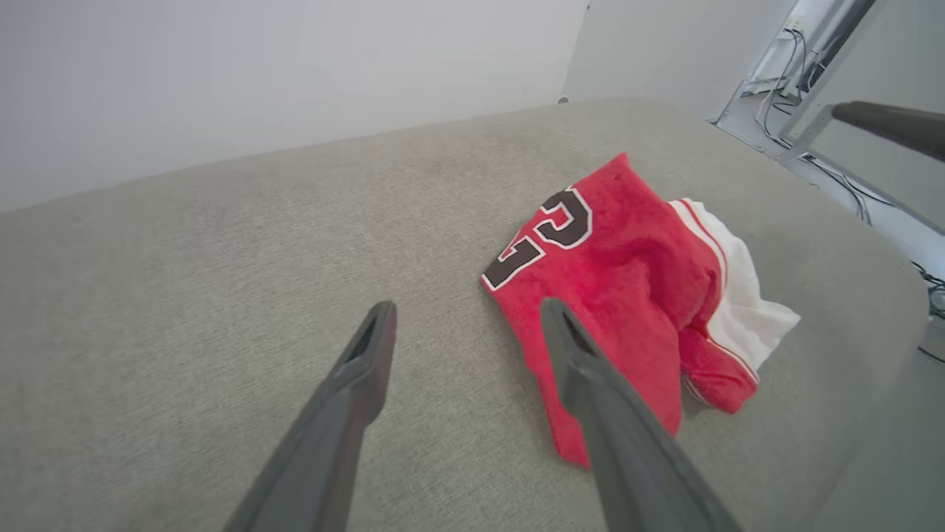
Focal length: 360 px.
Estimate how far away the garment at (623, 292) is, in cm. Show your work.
True size ≈ 15.0 cm
Opposite edges: (562, 190), (679, 386)
Apparent size = √((679 - 562)² + (386 - 190)²) = 228 px
Distance = focal length · true size / apparent size = 360 · 15.0 / 228 = 23.7 cm
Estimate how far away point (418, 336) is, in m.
0.23
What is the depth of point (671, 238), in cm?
23.0
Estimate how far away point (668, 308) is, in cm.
23.4
